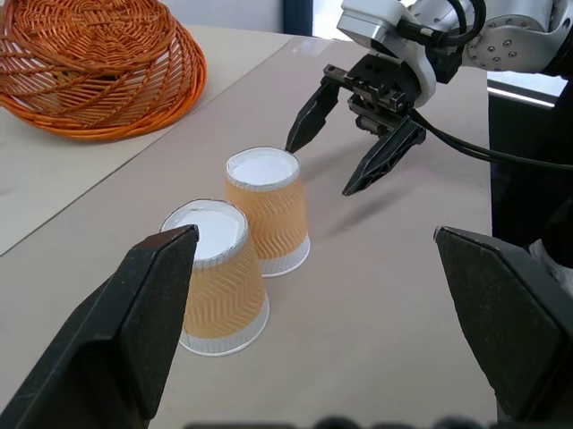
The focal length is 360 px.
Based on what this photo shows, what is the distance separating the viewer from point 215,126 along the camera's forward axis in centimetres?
45.5

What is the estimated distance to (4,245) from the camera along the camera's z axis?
30.3 cm

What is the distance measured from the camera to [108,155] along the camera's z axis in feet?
1.33

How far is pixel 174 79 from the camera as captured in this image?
0.45 meters

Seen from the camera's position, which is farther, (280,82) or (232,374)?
(280,82)

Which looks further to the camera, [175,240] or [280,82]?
[280,82]

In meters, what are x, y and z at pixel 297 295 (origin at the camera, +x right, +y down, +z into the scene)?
(0.007, 0.061, 0.264)

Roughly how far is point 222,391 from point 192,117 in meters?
0.36

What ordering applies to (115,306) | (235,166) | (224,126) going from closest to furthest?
(115,306), (235,166), (224,126)

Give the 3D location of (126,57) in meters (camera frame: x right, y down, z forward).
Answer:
(-0.185, -0.180, 0.403)

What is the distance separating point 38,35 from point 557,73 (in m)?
0.51

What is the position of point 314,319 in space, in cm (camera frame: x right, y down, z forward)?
(1.9, 7.4, 24.8)

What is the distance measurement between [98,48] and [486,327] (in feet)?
1.51

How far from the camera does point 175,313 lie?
8.3 cm

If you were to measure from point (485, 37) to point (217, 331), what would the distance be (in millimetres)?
303

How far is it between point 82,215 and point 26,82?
0.573ft

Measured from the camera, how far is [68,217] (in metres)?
0.33

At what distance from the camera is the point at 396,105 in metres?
0.27

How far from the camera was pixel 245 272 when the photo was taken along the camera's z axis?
20.6 cm

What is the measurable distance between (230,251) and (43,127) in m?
0.33

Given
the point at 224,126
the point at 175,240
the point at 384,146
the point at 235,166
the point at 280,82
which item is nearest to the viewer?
the point at 175,240

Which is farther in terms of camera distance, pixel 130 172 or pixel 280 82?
pixel 280 82

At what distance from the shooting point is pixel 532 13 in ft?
0.88
